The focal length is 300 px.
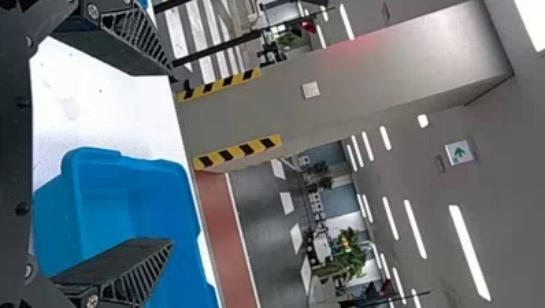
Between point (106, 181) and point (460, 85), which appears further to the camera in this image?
point (460, 85)

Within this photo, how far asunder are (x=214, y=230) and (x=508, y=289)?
3321mm

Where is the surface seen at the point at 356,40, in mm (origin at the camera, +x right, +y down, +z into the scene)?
(717, -968, 2502)

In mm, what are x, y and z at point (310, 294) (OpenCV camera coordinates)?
(882, 3292, 6873)

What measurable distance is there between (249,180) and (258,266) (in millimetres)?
1336

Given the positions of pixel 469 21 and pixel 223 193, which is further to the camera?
pixel 223 193

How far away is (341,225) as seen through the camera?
337.62 inches

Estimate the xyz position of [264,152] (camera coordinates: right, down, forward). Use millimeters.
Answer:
(-67, -12, 2756)

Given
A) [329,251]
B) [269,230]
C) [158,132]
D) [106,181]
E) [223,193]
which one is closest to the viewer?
[106,181]

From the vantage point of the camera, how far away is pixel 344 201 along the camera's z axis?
879.0 cm

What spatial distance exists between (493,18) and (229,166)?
8.439 feet

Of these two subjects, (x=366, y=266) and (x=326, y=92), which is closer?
(x=326, y=92)

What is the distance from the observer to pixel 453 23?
93.14 inches

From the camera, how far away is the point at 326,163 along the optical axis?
8.67 meters

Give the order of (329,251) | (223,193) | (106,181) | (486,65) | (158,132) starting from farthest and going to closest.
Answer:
1. (329,251)
2. (223,193)
3. (486,65)
4. (158,132)
5. (106,181)

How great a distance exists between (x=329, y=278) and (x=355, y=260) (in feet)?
2.95

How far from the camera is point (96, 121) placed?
0.44 meters

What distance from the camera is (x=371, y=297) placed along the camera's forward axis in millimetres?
6623

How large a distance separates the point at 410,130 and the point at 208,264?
15.851 ft

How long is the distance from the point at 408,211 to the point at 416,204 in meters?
0.48

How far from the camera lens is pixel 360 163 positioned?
25.650 feet

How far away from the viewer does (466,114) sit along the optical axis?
3.04 m

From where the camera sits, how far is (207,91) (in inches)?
106.09
